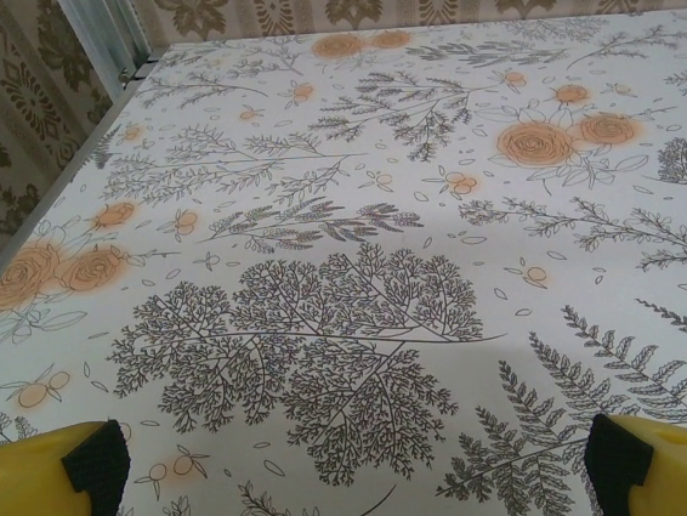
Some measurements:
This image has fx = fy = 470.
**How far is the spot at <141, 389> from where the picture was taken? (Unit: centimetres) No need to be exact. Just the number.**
19

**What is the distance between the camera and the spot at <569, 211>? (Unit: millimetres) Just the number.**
223

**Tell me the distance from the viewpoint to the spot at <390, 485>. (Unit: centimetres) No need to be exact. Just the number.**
15

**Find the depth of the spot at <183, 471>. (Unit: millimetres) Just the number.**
165

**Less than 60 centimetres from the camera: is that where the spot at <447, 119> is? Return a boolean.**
True

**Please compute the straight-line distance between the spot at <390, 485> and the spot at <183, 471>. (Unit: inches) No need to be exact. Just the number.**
3

